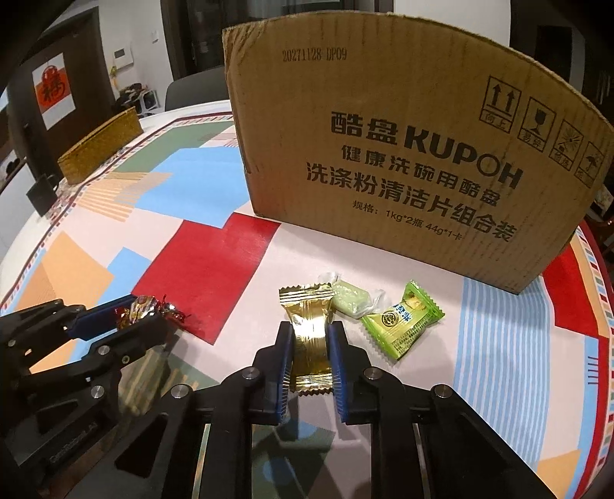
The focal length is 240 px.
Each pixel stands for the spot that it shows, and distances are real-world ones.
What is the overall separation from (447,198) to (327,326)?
0.303 feet

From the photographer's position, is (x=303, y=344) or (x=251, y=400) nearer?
(x=251, y=400)

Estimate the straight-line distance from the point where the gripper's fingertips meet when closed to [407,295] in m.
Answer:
0.06

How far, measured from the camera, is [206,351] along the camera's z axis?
0.13 metres

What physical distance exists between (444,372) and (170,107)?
106.6cm

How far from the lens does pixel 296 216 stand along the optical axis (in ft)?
0.56

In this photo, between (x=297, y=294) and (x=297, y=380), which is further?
(x=297, y=294)

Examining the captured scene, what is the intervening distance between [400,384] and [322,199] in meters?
0.12

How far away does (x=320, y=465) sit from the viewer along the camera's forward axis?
87 millimetres

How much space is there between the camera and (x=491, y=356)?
11.0 cm

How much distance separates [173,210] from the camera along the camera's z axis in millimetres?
211

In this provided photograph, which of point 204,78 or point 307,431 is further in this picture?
point 204,78

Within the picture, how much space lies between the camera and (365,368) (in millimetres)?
80

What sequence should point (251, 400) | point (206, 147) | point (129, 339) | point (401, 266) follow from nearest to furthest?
point (251, 400), point (129, 339), point (401, 266), point (206, 147)

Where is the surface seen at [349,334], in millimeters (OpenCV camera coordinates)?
(22, 40, 129)

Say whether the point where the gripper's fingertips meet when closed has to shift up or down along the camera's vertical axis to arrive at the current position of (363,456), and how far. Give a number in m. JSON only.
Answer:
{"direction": "down", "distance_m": 0.060}

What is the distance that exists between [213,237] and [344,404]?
0.16 m

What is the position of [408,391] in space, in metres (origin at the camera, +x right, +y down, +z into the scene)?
(0.035, 0.045, 0.071)

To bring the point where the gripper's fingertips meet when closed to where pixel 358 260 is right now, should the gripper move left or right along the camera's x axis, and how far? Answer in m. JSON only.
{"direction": "right", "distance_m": 0.031}

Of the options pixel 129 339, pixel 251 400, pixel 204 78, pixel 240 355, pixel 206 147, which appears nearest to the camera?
pixel 251 400

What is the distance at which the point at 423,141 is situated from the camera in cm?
9.1

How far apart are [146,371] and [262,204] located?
14.7 cm

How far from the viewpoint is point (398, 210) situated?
0.13 meters

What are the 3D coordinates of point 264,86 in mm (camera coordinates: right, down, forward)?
(-24, -93, 98)

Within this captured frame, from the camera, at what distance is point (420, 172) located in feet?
0.34

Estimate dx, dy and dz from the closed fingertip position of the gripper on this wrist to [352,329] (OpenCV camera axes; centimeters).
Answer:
(2.3, 0.1, 0.2)

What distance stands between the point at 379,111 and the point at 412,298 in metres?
0.10
